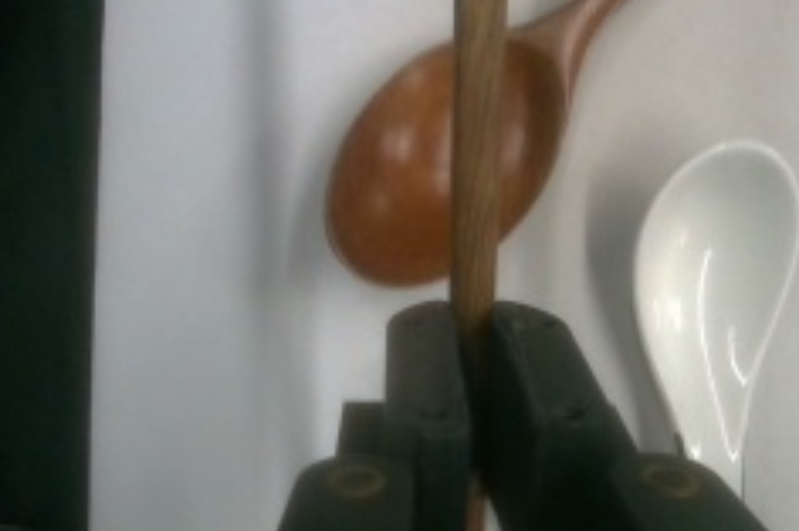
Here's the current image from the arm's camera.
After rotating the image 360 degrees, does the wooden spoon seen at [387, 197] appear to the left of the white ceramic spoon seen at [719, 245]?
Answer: yes
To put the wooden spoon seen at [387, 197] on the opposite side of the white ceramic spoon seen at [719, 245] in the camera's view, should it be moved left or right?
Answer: right
